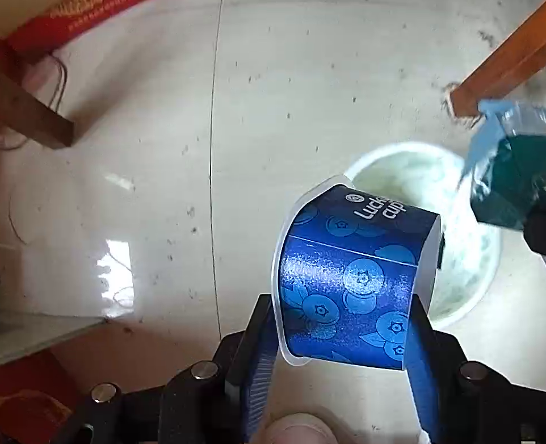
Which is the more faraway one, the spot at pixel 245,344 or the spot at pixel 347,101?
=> spot at pixel 347,101
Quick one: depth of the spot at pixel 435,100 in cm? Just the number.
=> 49.4
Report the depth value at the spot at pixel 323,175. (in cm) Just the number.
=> 48.7
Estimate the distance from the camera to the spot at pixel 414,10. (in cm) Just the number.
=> 51.5
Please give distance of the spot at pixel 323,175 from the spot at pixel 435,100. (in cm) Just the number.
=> 22.8
